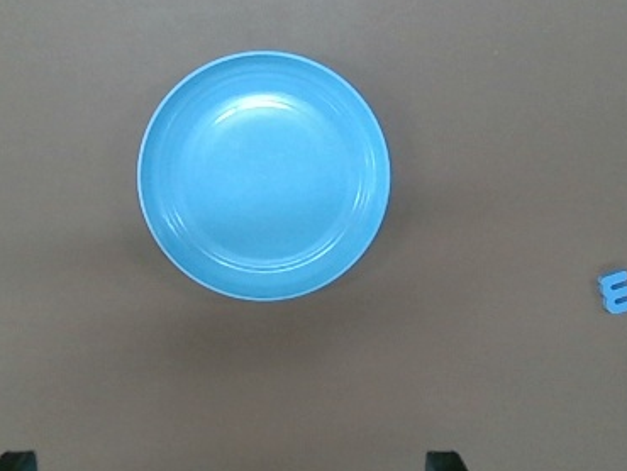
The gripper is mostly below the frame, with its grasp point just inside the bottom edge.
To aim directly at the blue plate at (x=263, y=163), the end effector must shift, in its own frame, up.
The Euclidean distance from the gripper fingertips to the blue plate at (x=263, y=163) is 38.3 centimetres.
